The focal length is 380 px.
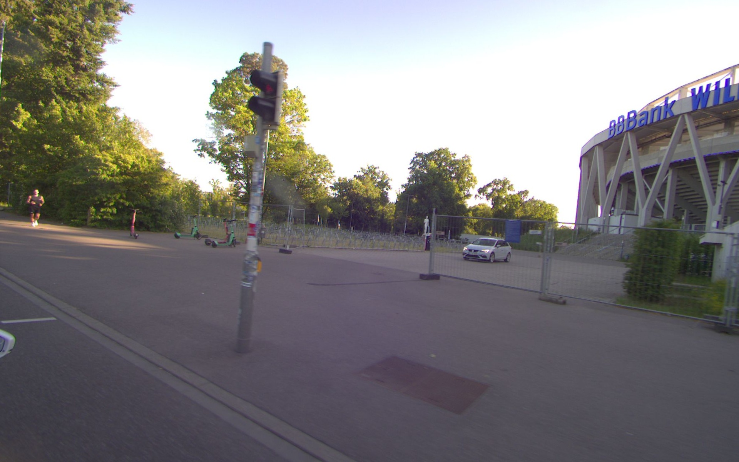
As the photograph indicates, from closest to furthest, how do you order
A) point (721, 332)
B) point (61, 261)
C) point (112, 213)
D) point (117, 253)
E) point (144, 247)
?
point (721, 332) → point (61, 261) → point (117, 253) → point (144, 247) → point (112, 213)

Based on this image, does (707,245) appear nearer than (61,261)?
No

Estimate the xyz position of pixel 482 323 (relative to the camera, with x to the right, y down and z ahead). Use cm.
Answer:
(201, 143, 688)

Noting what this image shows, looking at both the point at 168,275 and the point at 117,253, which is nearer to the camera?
the point at 168,275

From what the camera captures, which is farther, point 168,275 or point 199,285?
point 168,275

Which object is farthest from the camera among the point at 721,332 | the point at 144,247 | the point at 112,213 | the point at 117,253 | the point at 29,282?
the point at 112,213

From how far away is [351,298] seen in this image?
817 centimetres

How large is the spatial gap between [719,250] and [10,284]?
30.1 metres

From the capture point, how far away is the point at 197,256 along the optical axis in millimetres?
13136

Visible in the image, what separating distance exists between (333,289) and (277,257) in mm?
6654

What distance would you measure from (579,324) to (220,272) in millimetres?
8616

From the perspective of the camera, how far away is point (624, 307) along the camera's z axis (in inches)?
353

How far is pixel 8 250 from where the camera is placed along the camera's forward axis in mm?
10707

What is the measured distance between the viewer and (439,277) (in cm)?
1216

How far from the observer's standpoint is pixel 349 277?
1120cm

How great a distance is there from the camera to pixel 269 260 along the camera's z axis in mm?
13601

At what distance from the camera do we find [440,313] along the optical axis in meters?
7.35

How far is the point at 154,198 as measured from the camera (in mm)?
20875

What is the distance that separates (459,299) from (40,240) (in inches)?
571

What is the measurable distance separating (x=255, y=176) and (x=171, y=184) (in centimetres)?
2258

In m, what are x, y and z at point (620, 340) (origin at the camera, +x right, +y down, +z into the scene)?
(4.27, 1.64, 6.52)

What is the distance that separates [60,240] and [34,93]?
91.4ft

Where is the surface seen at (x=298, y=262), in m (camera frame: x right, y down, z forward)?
(-2.63, 0.75, 13.80)
